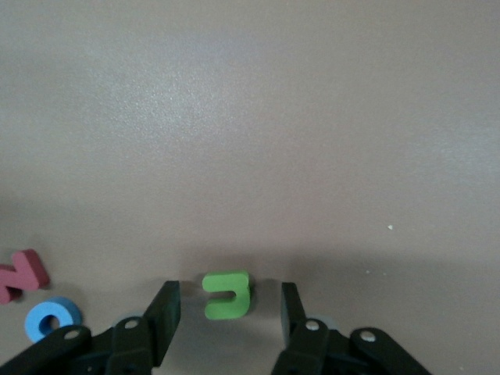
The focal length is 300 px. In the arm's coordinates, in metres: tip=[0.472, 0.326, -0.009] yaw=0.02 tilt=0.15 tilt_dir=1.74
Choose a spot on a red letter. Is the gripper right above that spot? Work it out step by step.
Red letter: at (19, 273)
Going straight down, the gripper lands at: (232, 298)
Offset right in the image ≈ -0.110 m
Offset up in the image ≈ 0.016 m
Image right, in the arm's axes = (cos(yaw), sin(yaw)) = (cos(0.02), sin(0.02)) = (1.000, 0.020)
Image up, in the arm's axes = (-sin(yaw), cos(yaw)) = (-0.020, 1.000)
Move = offset right × image right + offset up × image up = -0.110 × (1.000, 0.020) + 0.016 × (-0.020, 1.000) = (-0.110, 0.014) m
New position = tip + move = (0.472, 0.326) + (-0.110, 0.014) = (0.362, 0.340) m
Length of the move = √((-0.110)² + 0.014²) = 0.111 m
Lined up (within 0.02 m)? 0.111 ≥ 0.02, so no
